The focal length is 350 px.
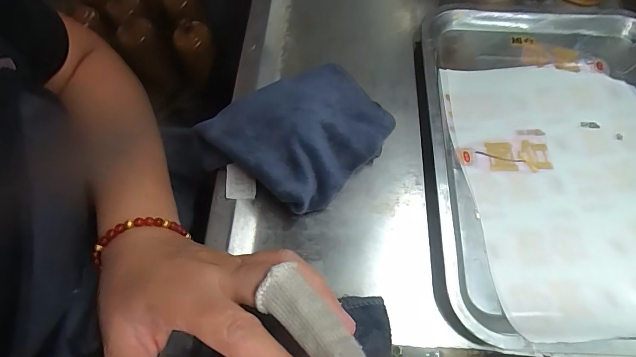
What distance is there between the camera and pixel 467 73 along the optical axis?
1.254 feet

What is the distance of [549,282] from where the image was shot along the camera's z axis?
294mm

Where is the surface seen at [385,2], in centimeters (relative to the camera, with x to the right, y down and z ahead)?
(8.5, -22.2, 44.1)

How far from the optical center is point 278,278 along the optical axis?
0.166 meters

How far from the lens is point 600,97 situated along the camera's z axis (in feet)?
1.209

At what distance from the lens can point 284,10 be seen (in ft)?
1.347

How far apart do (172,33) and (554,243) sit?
2.528ft

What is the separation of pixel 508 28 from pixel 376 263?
0.316m

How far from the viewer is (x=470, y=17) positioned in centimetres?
39.9

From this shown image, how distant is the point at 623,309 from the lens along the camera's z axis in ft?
0.925

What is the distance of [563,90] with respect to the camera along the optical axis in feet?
1.240

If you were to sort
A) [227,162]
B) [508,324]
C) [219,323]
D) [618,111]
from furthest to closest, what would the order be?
[618,111] → [227,162] → [508,324] → [219,323]

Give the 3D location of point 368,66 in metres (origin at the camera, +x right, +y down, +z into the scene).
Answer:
(0.059, -0.131, 0.406)

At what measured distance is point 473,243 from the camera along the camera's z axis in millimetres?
305

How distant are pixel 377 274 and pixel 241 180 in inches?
5.88

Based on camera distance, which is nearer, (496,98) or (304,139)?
(304,139)

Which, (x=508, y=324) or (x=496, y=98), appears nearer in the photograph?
(x=508, y=324)

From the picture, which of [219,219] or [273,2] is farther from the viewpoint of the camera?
[273,2]

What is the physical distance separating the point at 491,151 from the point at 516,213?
0.211 feet

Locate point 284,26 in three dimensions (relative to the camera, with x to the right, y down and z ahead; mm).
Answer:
(-39, -176, 406)

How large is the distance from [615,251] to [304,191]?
0.916 ft

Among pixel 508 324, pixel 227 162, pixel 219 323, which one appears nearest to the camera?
pixel 219 323

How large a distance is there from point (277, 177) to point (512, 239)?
0.703 feet
